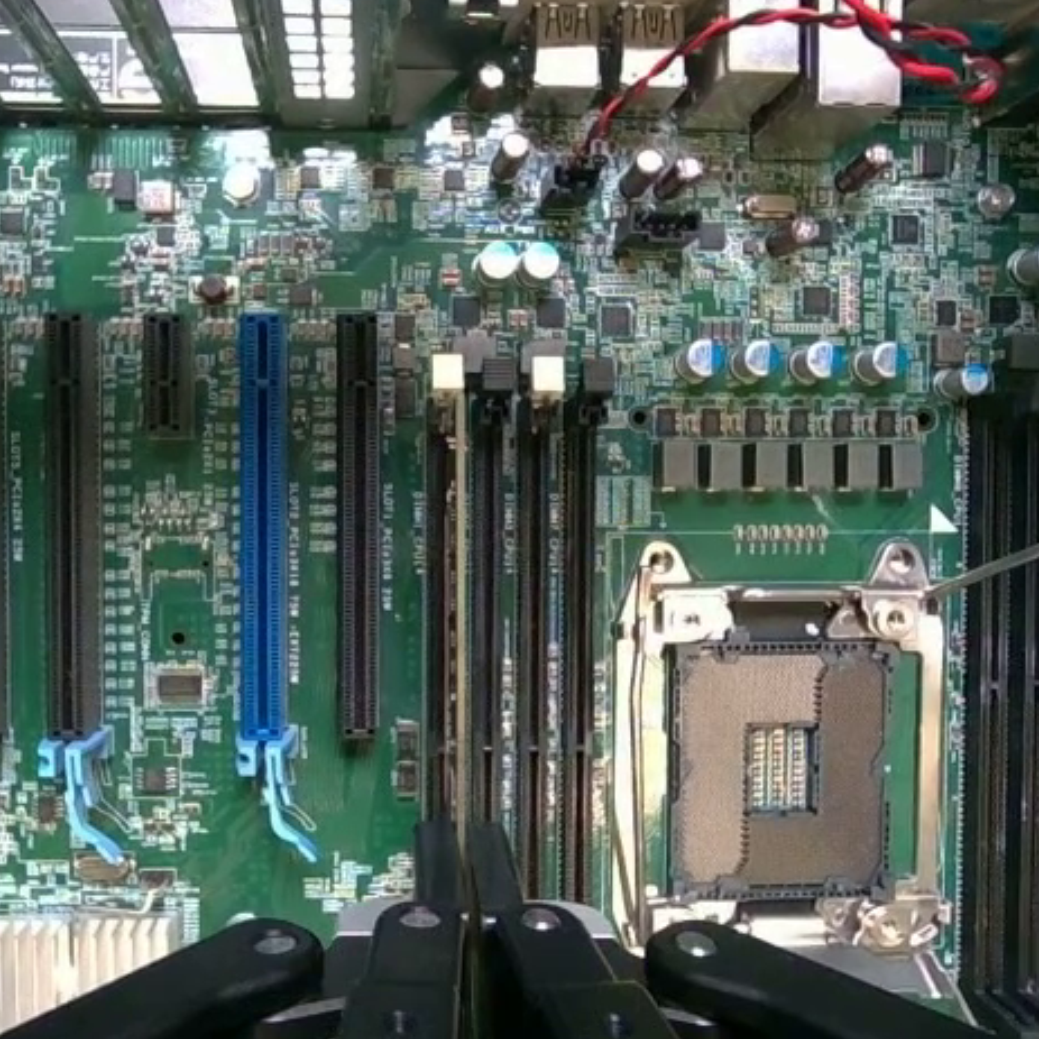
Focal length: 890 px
Operator: Does the width of the empty processor socket exceed 70 mm?
Robot: no
Operator: Give me the depth of the empty processor socket. Answer in millimeters. Answer in a sentence.
Robot: It's about 201 mm away.
